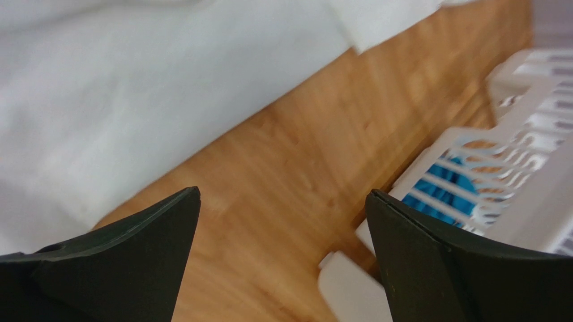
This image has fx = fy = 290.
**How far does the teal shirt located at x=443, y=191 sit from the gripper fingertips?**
0.20 m

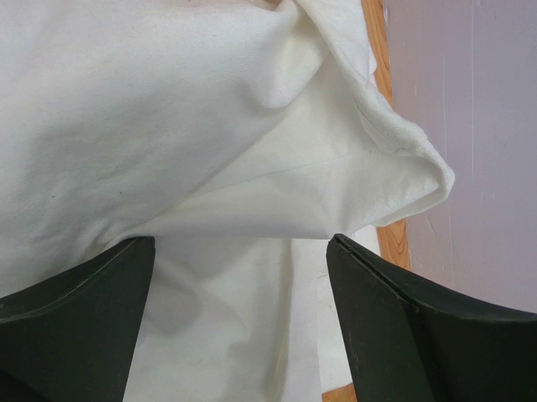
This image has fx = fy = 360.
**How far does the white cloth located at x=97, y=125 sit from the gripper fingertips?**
0.07 m

